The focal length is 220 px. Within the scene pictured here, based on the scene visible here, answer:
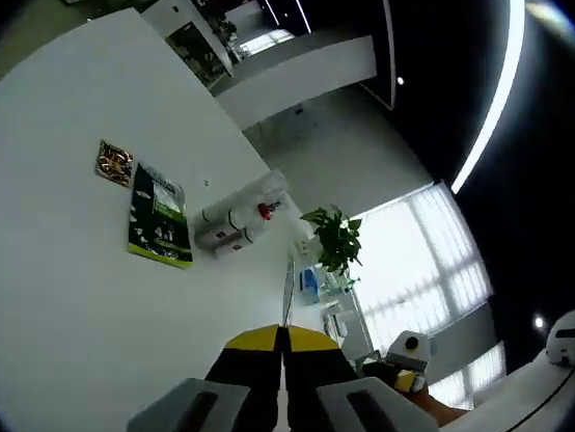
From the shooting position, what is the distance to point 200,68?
246.1 centimetres

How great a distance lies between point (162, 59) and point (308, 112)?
3.16 metres

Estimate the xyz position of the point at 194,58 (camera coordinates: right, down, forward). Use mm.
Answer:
(-1255, -2213, 2270)

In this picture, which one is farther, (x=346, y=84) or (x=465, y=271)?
(x=346, y=84)

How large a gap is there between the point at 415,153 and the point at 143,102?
315.6 cm

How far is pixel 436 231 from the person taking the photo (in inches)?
88.27

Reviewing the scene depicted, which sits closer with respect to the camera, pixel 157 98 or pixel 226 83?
pixel 157 98

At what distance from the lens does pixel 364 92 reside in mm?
3211

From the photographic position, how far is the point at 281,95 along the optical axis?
247.1cm

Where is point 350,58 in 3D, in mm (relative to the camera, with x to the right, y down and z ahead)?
(800, -1972, 2147)

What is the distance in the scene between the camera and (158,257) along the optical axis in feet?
0.83

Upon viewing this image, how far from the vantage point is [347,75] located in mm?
2365

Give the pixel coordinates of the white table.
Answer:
(52, 305)

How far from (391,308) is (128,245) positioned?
2559mm

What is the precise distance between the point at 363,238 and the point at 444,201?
4.062 ft

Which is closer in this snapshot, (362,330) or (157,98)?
(157,98)

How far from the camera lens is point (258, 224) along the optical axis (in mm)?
381

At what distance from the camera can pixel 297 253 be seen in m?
1.10

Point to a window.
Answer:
[415, 264]
